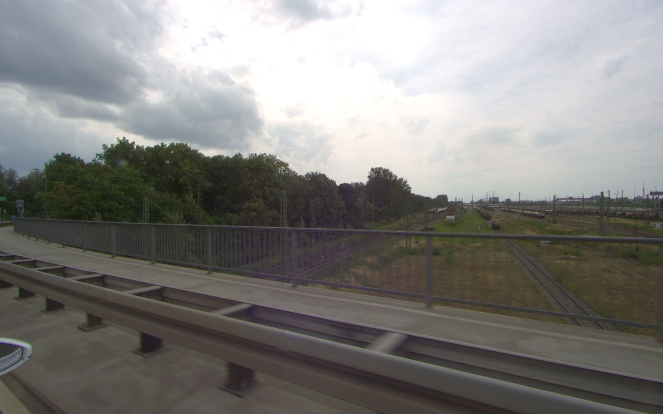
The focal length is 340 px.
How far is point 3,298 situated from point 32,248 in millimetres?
8403

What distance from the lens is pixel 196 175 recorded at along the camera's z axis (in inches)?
2957

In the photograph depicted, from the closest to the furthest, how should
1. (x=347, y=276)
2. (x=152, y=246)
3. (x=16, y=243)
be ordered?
(x=152, y=246) → (x=16, y=243) → (x=347, y=276)

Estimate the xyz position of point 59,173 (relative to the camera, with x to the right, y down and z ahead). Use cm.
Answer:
(-4433, -633, 5517)

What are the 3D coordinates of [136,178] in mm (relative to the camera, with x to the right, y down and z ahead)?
(-34154, -5925, 59286)

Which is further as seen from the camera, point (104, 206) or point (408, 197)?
point (408, 197)

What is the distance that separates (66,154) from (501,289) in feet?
261

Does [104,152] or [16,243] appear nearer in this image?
[16,243]

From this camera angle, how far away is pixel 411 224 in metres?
68.9

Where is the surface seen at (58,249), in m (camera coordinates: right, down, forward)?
(-9.35, 1.20, 11.62)

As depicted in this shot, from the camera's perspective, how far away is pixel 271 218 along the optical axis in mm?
63805

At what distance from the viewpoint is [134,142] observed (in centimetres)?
7043

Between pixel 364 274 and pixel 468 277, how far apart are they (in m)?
14.0

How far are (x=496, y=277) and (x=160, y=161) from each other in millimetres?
73275

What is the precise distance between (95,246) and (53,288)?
8.00 meters

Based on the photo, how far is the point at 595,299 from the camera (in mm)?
35107

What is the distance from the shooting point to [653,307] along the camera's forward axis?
3181cm

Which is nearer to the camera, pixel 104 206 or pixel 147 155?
pixel 104 206

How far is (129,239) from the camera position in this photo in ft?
30.7

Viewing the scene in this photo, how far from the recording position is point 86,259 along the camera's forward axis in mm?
9449

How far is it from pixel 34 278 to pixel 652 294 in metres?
51.3

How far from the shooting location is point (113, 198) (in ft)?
172

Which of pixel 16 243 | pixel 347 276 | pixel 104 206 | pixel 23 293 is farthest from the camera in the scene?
pixel 104 206
